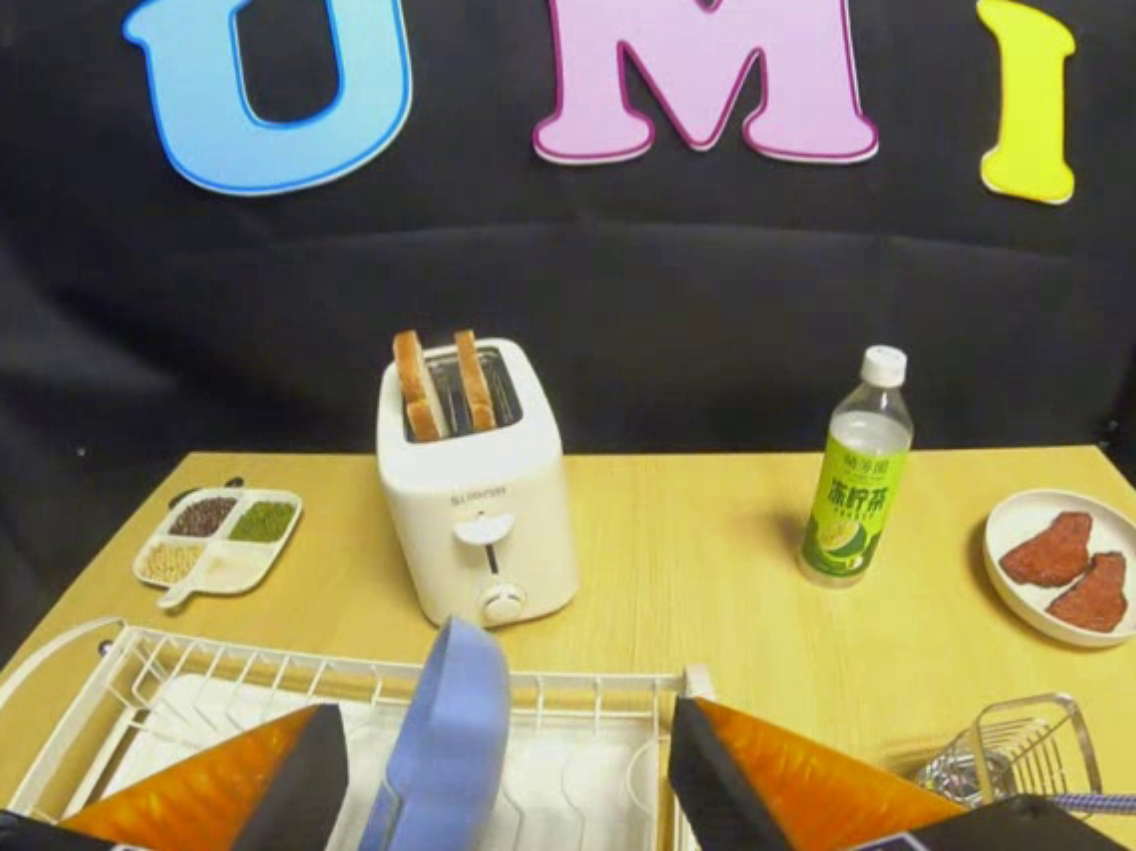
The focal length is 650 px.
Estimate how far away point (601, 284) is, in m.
0.63
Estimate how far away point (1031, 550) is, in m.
0.44
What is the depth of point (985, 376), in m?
0.67
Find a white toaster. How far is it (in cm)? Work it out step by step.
Location: (474, 486)
Edge pixels: (387, 506), (562, 465)
Apparent size = √((562 − 387)² + (506 − 465)²) = 180 px
True size ≈ 11.7 cm
Depth = focal length × true size / apparent size = 650 × 11.7 / 180 = 42.2 cm
